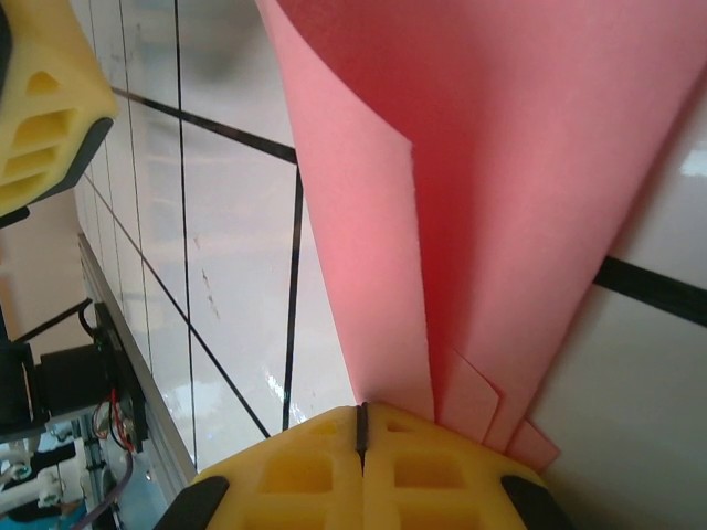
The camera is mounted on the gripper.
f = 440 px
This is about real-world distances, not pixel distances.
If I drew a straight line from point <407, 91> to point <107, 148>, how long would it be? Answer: ~0.343 metres.
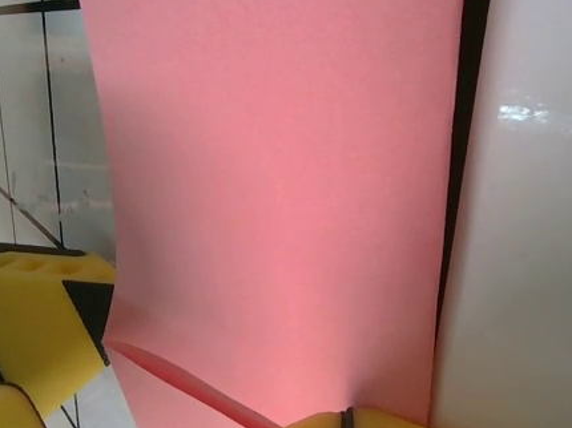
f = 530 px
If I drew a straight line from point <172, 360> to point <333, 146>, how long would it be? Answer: ~0.080 metres.
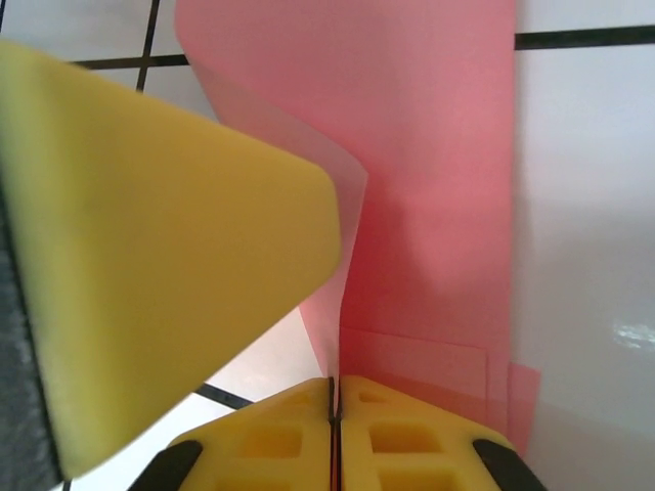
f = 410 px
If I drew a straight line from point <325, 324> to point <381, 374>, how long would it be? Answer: ~0.018 metres.
